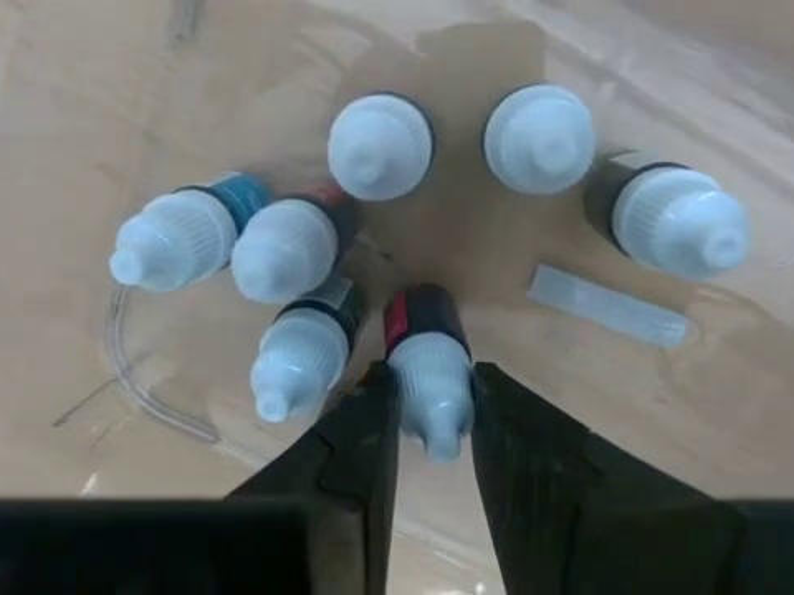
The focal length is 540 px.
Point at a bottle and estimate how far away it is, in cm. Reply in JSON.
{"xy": [174, 240], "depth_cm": 9.6}
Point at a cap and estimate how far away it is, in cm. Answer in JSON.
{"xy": [381, 139], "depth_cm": 8.5}
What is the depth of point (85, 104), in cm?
13.3
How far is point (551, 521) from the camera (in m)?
0.075
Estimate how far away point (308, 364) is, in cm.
9.9
